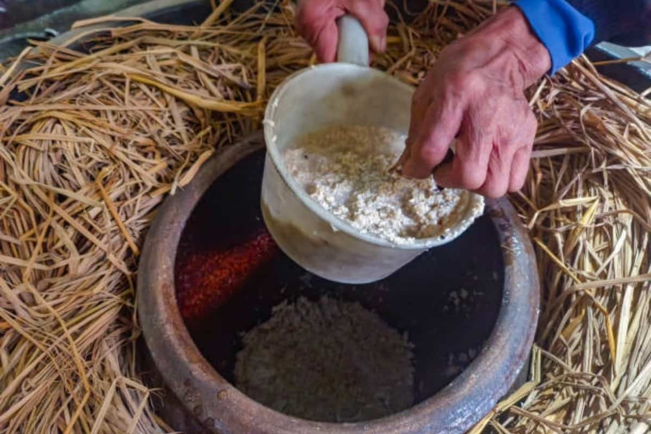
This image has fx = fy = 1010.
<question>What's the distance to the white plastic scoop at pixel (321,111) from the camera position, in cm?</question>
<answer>I'd estimate 77 centimetres.</answer>
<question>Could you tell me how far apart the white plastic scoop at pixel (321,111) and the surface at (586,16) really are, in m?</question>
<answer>About 0.21 metres.</answer>
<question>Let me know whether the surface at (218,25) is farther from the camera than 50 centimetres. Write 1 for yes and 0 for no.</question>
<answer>1</answer>
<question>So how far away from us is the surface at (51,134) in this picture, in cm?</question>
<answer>76 centimetres from the camera.</answer>
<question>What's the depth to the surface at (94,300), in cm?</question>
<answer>Estimated at 74 centimetres.</answer>
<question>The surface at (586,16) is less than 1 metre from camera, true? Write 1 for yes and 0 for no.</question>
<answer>1</answer>
